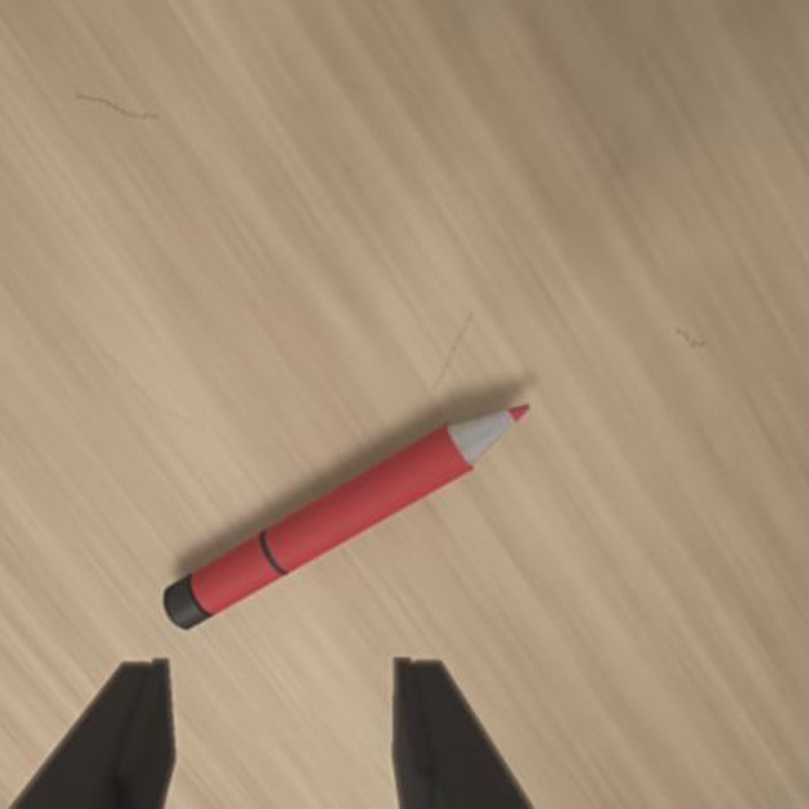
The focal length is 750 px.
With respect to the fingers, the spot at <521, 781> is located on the right.
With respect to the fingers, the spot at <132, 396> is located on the left.
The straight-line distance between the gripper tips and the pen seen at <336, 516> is 5.7 cm.
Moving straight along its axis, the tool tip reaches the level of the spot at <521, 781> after 6.3 cm.
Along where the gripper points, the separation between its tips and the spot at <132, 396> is 7.0 cm.
